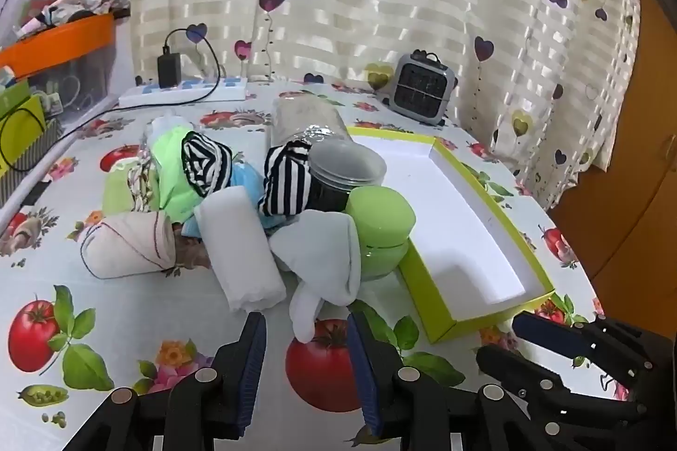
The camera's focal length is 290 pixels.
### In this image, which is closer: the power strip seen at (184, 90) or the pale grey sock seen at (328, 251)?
pale grey sock

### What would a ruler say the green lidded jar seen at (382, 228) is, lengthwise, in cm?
6.6

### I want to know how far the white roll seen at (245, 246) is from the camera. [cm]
20.1

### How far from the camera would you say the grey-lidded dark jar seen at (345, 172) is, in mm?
225

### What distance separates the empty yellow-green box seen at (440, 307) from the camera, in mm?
180

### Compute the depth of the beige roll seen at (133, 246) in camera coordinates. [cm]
17.5

